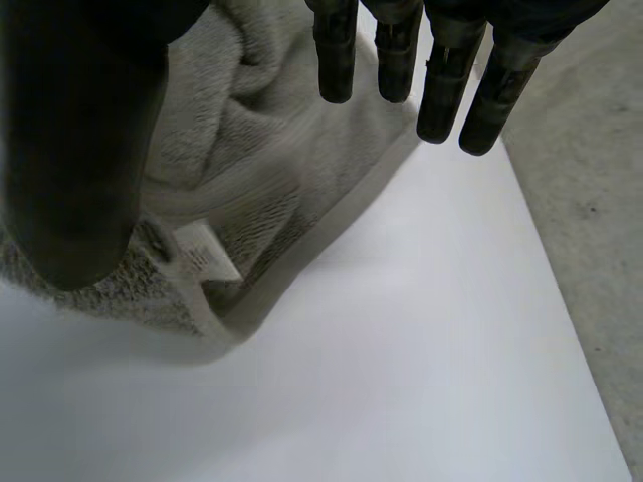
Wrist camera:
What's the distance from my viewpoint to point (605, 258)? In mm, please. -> It's roughly 537 mm from the lens.
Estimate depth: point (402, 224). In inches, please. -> It's about 15.1 in away.
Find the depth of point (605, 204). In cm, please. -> 53.5 cm, roughly.
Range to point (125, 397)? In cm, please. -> The camera is 18.4 cm from point (125, 397).
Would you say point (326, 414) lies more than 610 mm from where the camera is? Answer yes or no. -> No.
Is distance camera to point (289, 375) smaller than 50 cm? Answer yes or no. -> Yes.
